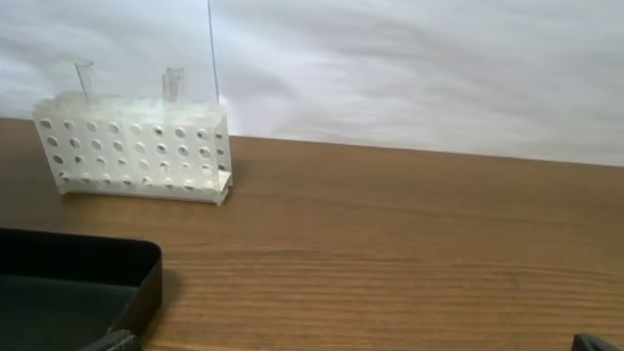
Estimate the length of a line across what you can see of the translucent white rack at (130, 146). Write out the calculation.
Physical span ≈ 19.0 cm
Edge pixels: (36, 125), (227, 138)
Apparent span = √((227 - 36)² + (138 - 125)²) = 191 px
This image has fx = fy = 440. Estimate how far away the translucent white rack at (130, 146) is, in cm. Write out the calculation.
Distance from the camera = focal length × physical span / apparent span = 440 × 19.0 / 191 = 43.8 cm
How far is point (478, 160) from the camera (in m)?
0.619
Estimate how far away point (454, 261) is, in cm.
41.5
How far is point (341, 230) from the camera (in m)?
0.446
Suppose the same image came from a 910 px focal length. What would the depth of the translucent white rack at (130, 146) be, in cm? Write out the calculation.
Distance from the camera = focal length × physical span / apparent span = 910 × 19.0 / 191 = 90.5 cm
